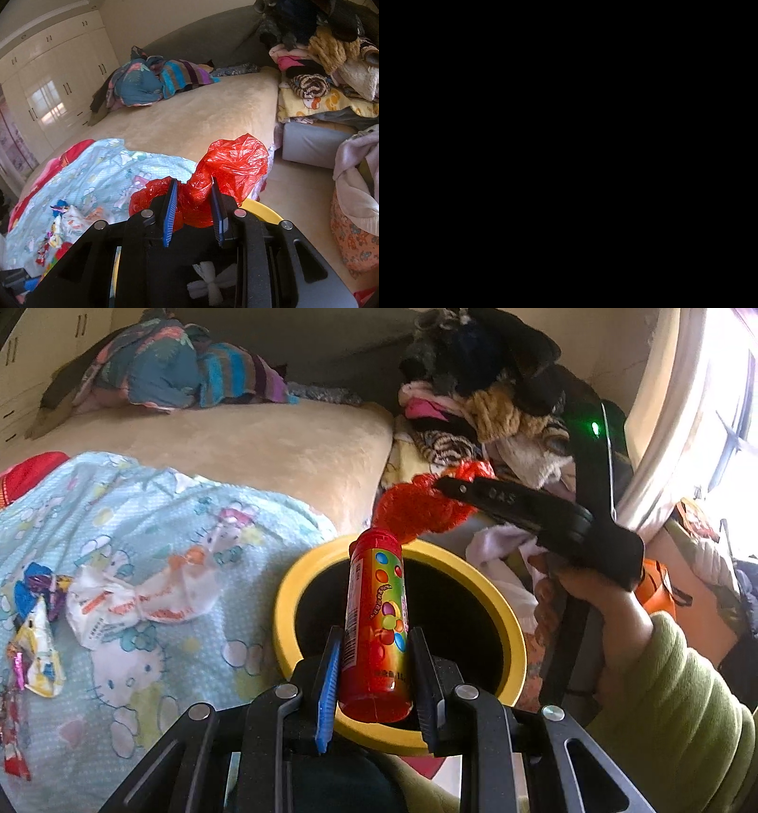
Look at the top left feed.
distance from the spot at pixel [125, 224] to the crumpled red plastic bag @ [231, 163] is roughly 74 mm
distance from the spot at pixel [238, 228] to the spot at pixel [149, 26] is roughly 2506 mm
distance from the spot at pixel [242, 64] to the spot at pixel [269, 191] is roughly 1003 mm
distance from the spot at pixel [121, 264] to the spot at pixel [82, 112] is roughly 3052 mm
Of the crumpled red plastic bag @ [231, 163] and the spot at pixel [121, 264], the one nearer the lens is the spot at pixel [121, 264].
The depth at the spot at pixel [269, 191] is 719 mm.
The camera is separated from the spot at pixel [149, 26] by 1617 mm.
